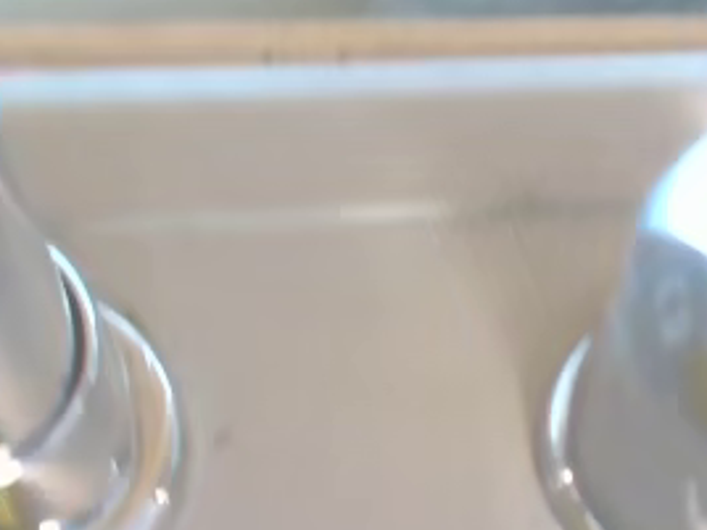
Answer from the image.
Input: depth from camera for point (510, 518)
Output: 0.307 meters
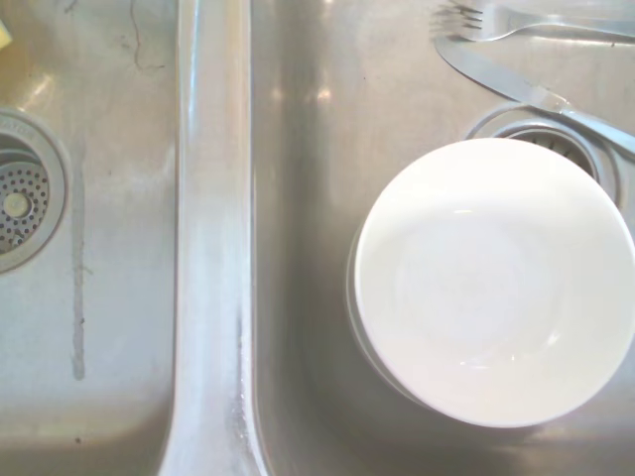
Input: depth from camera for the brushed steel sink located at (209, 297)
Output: 0.226 meters
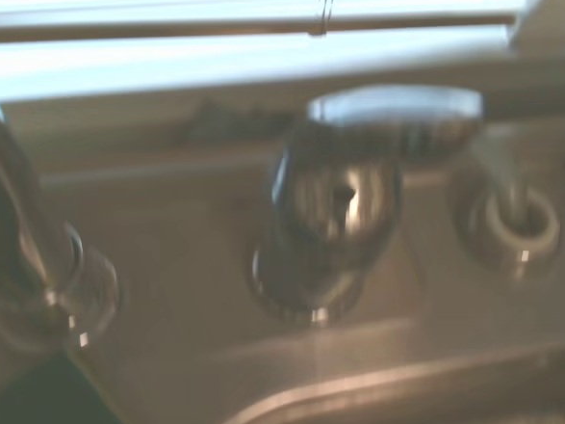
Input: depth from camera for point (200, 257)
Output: 0.418 meters
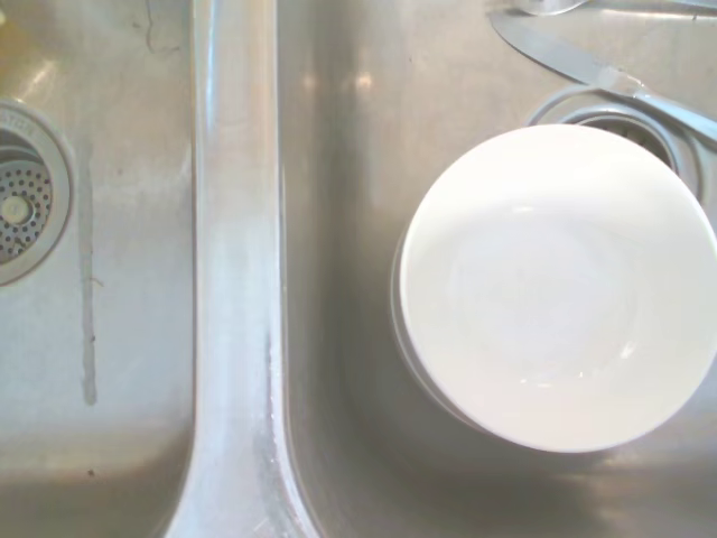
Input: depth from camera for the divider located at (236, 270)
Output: 0.228 meters
